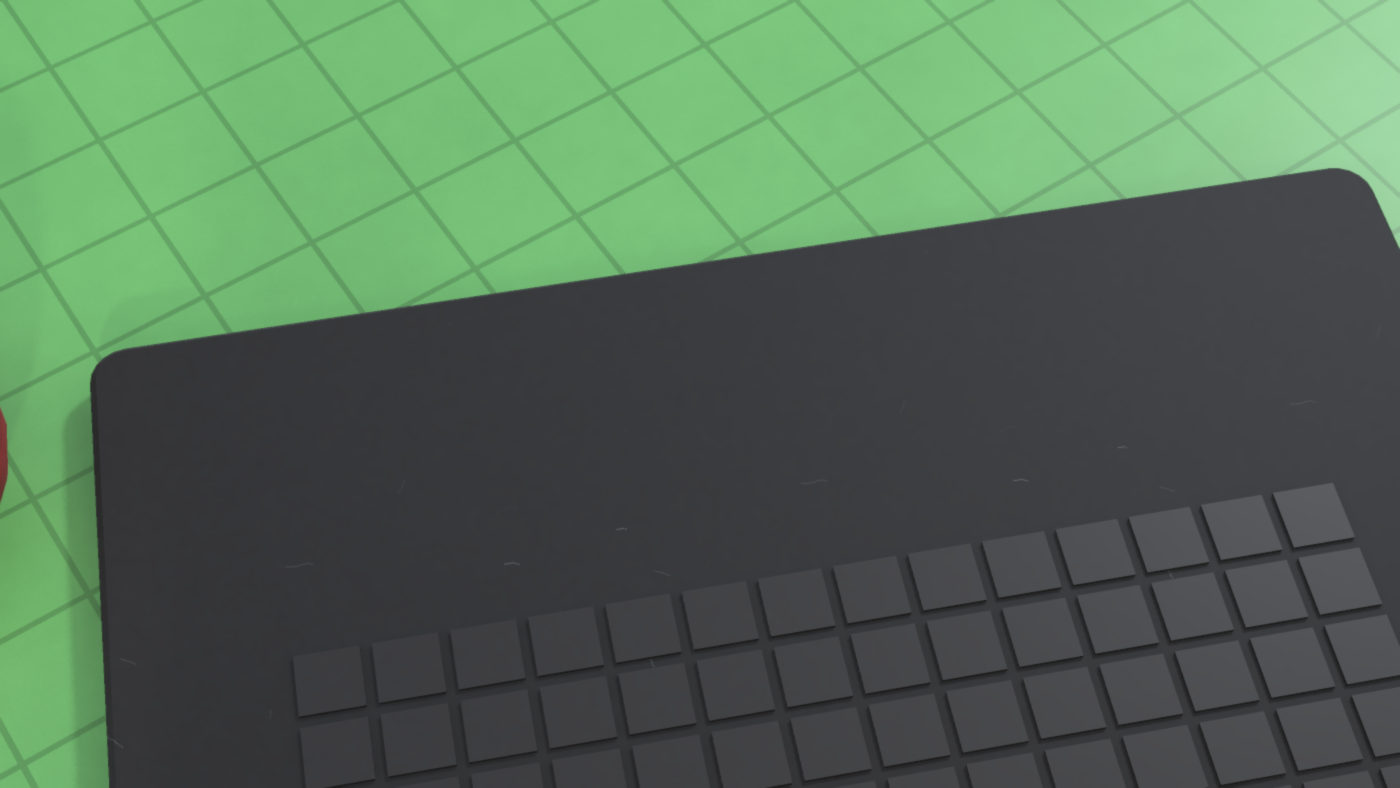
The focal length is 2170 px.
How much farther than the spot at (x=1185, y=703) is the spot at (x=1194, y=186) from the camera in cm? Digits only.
10.1
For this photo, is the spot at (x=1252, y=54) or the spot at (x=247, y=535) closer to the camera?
spot at (x=247, y=535)
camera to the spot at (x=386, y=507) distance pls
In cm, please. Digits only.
54.5
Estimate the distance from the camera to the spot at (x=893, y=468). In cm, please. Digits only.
55.3
